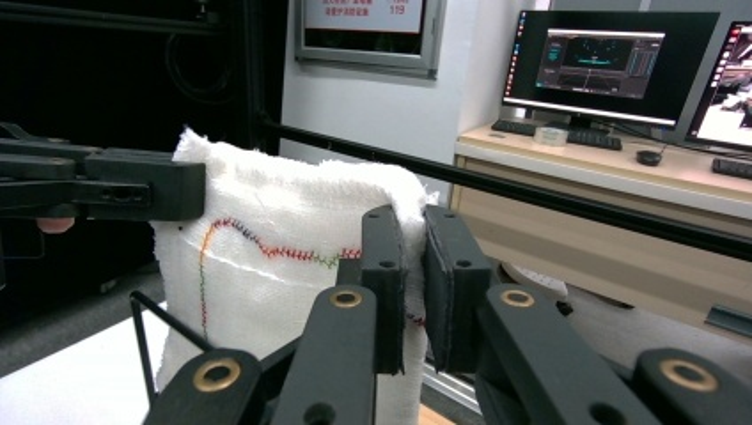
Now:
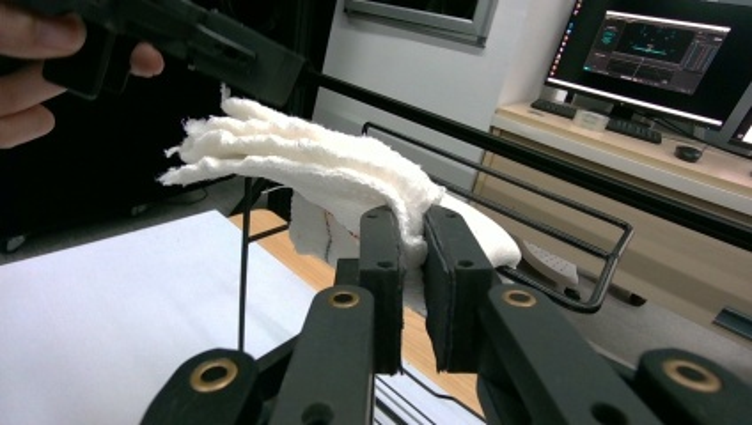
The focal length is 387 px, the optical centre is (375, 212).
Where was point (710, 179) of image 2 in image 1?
[674, 182]
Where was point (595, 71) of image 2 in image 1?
[547, 87]
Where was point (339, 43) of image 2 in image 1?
[295, 91]
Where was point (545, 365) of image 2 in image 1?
on the gripper
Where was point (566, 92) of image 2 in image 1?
[524, 109]
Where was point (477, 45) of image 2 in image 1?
[429, 77]
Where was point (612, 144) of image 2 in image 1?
[575, 158]
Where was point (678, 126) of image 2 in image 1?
[635, 129]
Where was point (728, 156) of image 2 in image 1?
[687, 153]
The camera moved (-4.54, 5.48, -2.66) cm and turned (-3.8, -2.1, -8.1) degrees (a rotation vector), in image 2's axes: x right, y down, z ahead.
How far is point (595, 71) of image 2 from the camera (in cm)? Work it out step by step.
Match in image 1: (547, 87)
Lens distortion: small
Corrected for the turn = (547, 87) rotated by (3.8, 2.1, 8.1) degrees = (587, 83)
Shift in y = 83 - 71 = 12 px
Pixels from centre = 83 - 212 = -129 px
Depth = (focal length * move down - pixels from centre * move ahead) / shift = (387 * 5.48 - (-129) * (-2.66)) / 12 = (2120.76 - 343.14) / 12 = 1777.62 / 12 = 148.1 cm
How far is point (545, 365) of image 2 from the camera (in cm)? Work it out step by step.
Match in image 1: it moves with the camera, so can't triangulate
Depth by eye ≈ 5.2 cm
